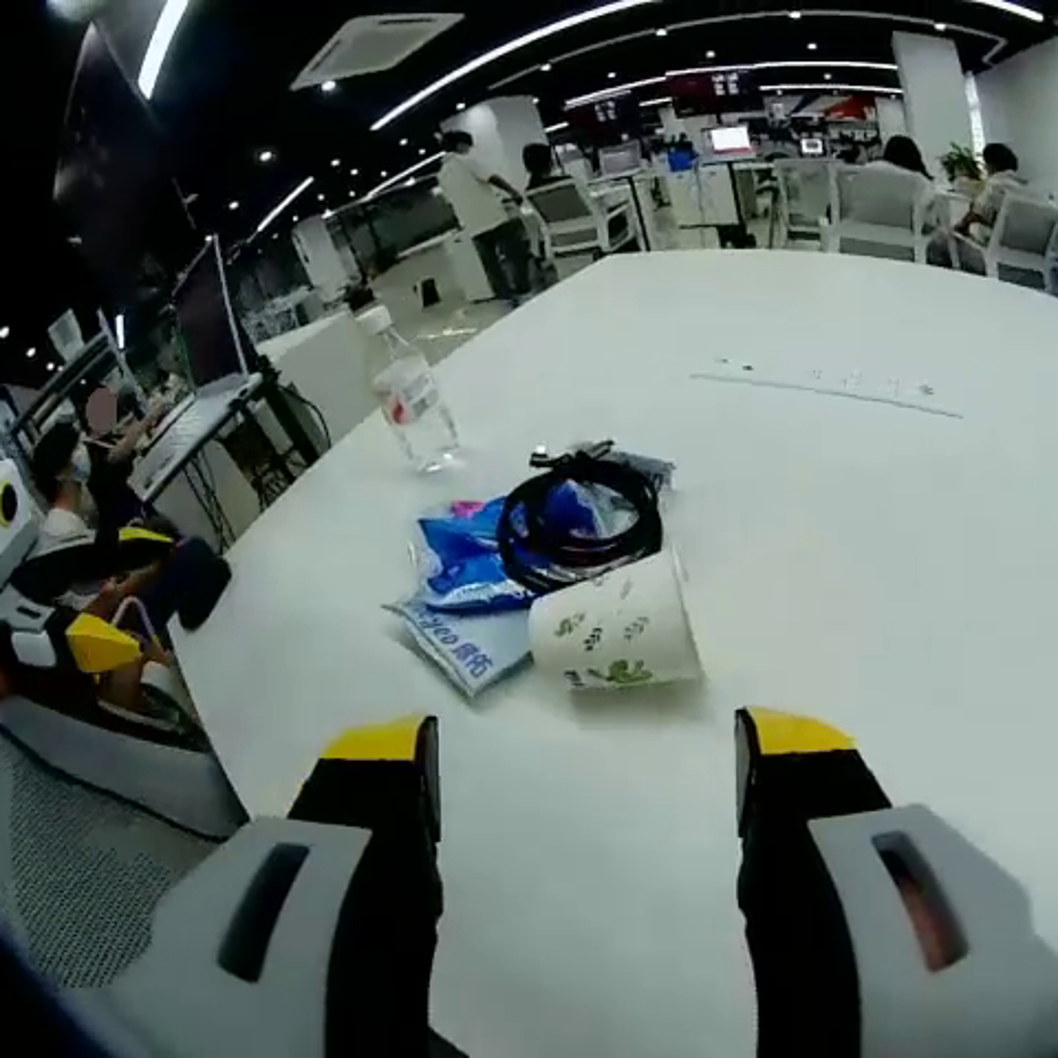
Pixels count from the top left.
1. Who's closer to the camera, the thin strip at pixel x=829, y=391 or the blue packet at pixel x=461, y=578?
The blue packet, it seems.
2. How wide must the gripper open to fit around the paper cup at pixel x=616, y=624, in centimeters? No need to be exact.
Somewhere near 5 cm.
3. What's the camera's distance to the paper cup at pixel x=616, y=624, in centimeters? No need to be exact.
21 cm or so.
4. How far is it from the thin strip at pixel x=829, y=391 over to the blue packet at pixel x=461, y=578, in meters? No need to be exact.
Roughly 0.37 m.
